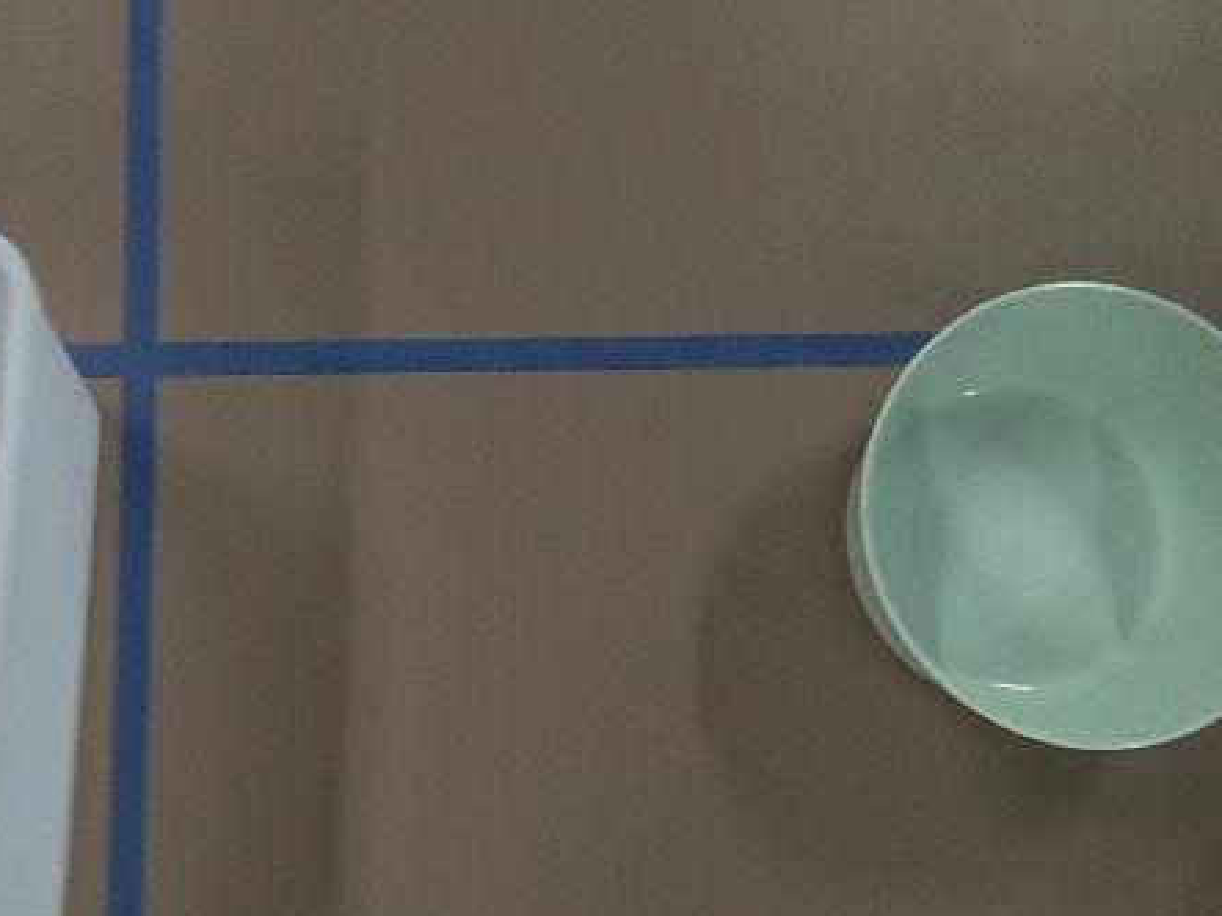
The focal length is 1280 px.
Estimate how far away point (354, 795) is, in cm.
34.0
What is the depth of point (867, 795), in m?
0.346
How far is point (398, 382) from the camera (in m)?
0.354
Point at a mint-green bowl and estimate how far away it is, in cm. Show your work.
Location: (1085, 503)
Opposite edges: (991, 719), (1193, 315)
Apparent span = √((1193 − 991)² + (719 − 315)²) = 452 px
Real span ≈ 11.4 cm
Depth = focal length × real span / apparent span = 1280 × 11.4 / 452 = 32.3 cm
